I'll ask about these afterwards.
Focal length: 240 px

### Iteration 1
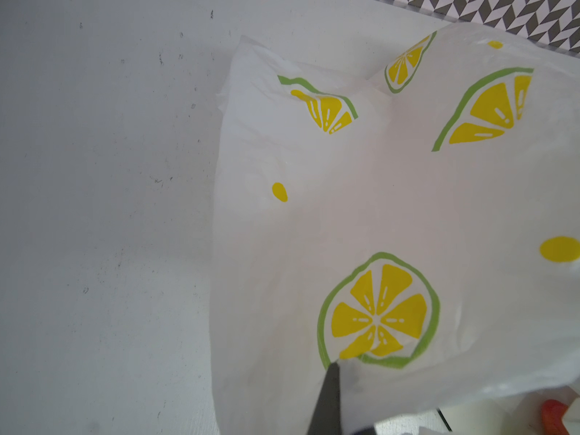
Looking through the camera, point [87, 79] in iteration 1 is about 33.4 cm away.

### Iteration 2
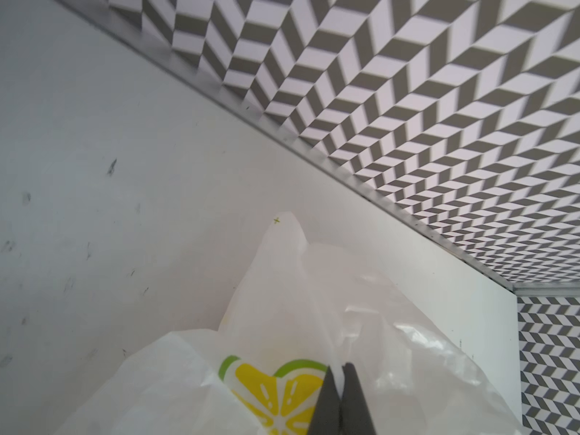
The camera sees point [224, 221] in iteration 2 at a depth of 26.1 cm.
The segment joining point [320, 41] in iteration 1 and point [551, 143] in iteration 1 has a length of 36.7 cm.
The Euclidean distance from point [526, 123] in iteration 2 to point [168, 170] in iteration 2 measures 35.4 cm.
